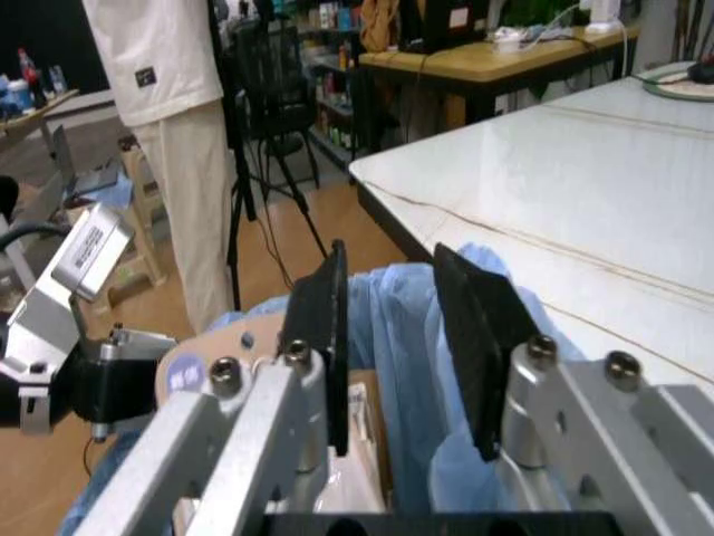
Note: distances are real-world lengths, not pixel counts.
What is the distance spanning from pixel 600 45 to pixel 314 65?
2.362 meters

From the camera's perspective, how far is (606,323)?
0.266 meters

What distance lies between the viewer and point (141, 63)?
85.0cm

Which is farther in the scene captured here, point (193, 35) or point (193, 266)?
point (193, 266)

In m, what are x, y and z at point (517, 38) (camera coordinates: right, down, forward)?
(0.619, -0.655, 1.367)

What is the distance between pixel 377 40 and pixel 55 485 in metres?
1.918

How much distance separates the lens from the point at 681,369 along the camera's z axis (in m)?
0.228

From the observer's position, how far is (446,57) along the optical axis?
1.469 meters

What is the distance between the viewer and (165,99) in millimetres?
883

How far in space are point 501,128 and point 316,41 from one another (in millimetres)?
3069

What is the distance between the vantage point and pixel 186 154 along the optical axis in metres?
0.960

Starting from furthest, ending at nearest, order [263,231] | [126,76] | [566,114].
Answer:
[263,231] > [126,76] > [566,114]

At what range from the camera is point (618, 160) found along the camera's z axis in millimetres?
464

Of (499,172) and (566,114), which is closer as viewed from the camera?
(499,172)

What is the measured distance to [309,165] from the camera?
10.051 feet

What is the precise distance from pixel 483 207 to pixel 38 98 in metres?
2.747

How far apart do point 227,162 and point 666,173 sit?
99.2cm

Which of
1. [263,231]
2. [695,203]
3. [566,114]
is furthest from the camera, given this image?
[263,231]

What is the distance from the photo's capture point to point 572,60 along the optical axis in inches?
51.31

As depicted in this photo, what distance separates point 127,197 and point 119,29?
128.5 cm

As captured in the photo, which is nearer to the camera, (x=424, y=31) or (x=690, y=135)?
(x=690, y=135)

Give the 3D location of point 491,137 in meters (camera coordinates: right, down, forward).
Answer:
(0.228, -0.163, 0.600)

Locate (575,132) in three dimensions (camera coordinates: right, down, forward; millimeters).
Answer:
(347, -160, 564)
